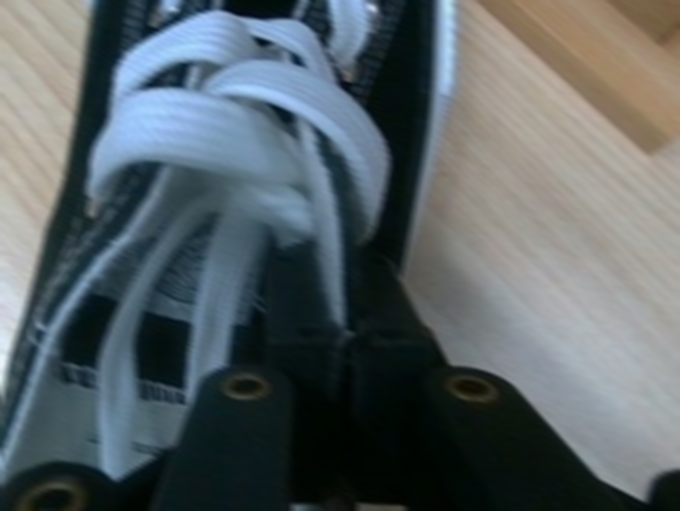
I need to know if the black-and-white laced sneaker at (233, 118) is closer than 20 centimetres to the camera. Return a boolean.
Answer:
true
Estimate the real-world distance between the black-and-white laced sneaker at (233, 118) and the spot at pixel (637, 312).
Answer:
Looks like 12.9 centimetres.
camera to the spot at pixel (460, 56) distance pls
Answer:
The camera is 18.1 centimetres from the spot at pixel (460, 56).
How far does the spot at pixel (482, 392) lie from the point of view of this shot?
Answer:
The camera is 7.6 centimetres from the spot at pixel (482, 392).
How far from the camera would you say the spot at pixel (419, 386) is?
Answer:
Somewhere near 7.7 centimetres.
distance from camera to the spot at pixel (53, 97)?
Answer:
Its depth is about 15.7 centimetres.
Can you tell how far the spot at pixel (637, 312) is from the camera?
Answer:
17.0 centimetres from the camera.
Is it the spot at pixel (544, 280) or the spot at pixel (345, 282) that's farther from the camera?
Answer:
Farther: the spot at pixel (544, 280)
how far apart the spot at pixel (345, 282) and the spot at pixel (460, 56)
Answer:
approx 11.3 centimetres
